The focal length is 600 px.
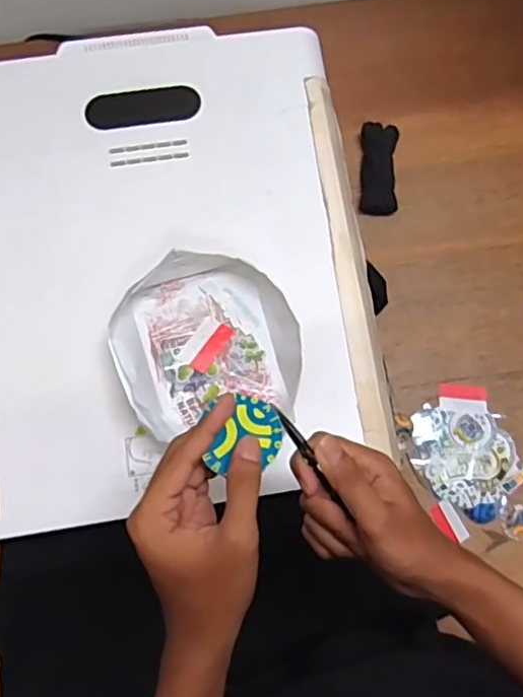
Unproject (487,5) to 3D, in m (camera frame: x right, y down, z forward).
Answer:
(0.342, -0.518, 0.893)

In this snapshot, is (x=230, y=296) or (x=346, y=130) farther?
(x=346, y=130)

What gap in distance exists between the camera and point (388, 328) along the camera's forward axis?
76.7cm

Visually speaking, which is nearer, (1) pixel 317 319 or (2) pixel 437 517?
(1) pixel 317 319

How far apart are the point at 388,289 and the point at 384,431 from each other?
261 mm

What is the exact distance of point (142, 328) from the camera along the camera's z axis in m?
0.592

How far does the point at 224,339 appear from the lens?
587 millimetres

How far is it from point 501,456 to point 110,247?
1.686 ft

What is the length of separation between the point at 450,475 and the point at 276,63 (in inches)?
20.37

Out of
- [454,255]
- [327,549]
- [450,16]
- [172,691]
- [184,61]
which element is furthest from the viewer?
[450,16]

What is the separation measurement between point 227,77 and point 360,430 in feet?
1.336

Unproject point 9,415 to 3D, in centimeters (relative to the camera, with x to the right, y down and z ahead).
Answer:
(-24.0, 6.4, 59.2)

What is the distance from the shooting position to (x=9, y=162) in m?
0.648

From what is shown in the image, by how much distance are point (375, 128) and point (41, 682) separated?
775 millimetres

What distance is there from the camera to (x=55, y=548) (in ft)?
2.166

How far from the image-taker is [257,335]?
59.4 cm

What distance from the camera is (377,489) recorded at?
1.314ft

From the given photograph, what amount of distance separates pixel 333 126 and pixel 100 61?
0.268 meters

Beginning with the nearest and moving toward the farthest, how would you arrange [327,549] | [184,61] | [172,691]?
[172,691] → [327,549] → [184,61]

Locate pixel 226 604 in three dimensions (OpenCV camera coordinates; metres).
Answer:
(-0.020, 0.153, 0.363)

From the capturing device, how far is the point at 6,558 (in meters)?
0.651

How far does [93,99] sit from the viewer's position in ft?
2.176

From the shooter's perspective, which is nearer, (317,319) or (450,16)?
(317,319)
